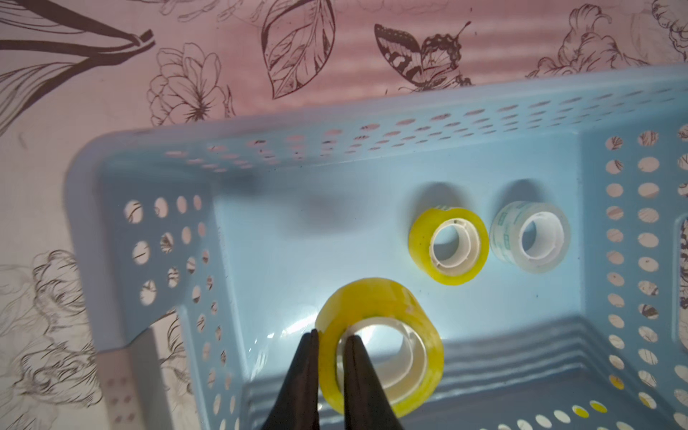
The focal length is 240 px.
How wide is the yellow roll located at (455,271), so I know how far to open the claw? 0.051 m.
